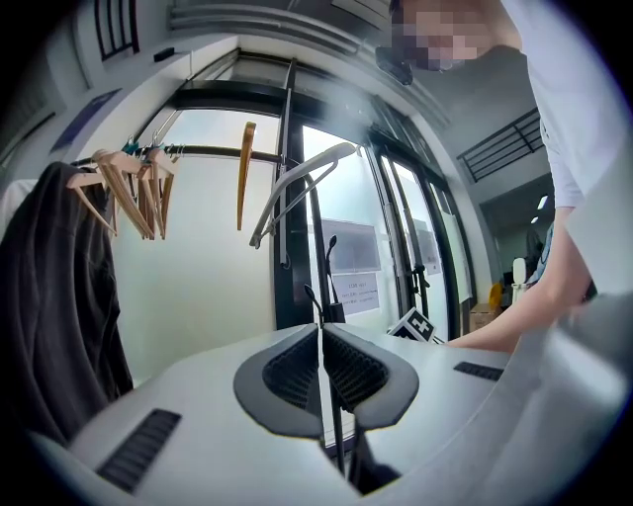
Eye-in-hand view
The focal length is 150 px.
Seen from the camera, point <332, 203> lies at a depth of 858 millimetres.
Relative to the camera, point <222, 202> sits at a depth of 621 millimetres.
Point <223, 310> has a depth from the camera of 528 millimetres.
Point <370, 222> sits 939 millimetres from the camera.
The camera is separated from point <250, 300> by 581 millimetres.
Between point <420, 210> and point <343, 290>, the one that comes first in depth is point <343, 290>.
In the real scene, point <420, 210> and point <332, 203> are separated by 1015 millimetres, point to point.
